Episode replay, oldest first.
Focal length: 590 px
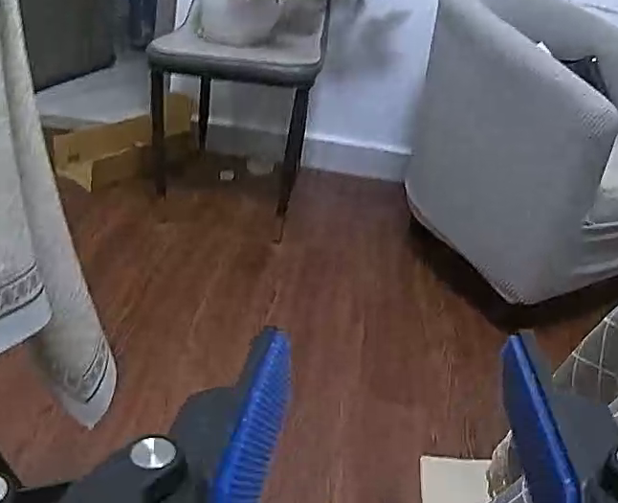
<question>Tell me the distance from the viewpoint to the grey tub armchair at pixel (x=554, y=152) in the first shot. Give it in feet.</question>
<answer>3.2</answer>
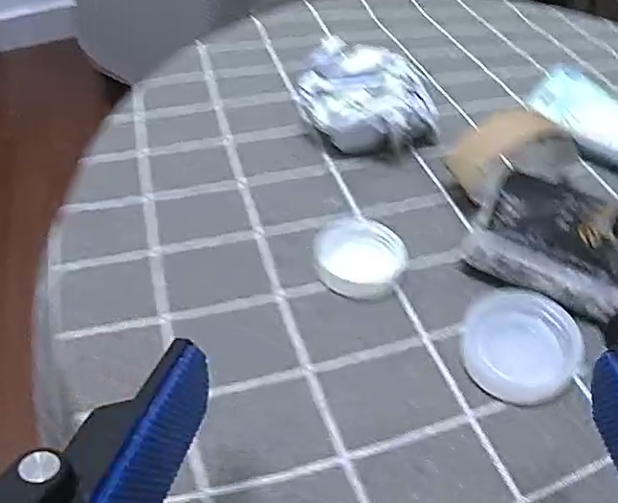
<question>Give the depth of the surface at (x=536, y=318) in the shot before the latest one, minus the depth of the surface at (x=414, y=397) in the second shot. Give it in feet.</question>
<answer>3.6</answer>
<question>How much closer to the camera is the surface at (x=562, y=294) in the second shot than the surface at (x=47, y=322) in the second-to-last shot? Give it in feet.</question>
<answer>0.9</answer>
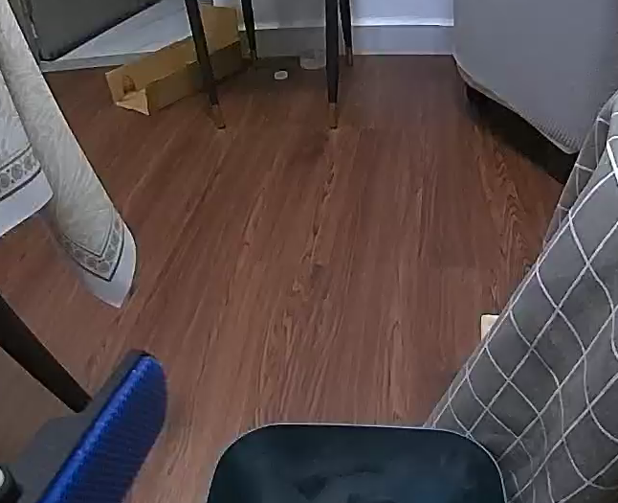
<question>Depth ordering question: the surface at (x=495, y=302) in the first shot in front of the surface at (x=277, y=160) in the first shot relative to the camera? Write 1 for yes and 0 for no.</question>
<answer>1</answer>
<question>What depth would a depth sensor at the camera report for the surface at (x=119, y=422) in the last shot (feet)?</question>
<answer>0.3</answer>
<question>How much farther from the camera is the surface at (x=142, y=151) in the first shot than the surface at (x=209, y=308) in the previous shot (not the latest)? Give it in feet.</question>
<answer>4.7</answer>
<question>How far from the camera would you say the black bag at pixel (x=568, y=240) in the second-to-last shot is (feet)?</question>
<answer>0.6</answer>
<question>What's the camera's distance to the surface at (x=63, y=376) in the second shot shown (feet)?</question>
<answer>0.6</answer>
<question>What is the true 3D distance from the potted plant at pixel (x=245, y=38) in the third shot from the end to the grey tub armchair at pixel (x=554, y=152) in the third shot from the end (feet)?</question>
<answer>2.5</answer>
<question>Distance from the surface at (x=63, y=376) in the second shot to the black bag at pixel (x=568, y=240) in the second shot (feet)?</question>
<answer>0.6</answer>
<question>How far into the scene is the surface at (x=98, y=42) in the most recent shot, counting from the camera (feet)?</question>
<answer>7.3</answer>
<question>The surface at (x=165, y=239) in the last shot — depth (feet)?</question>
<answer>3.8</answer>
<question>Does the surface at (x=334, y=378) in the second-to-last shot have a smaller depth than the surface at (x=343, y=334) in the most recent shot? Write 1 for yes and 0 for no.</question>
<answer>1</answer>
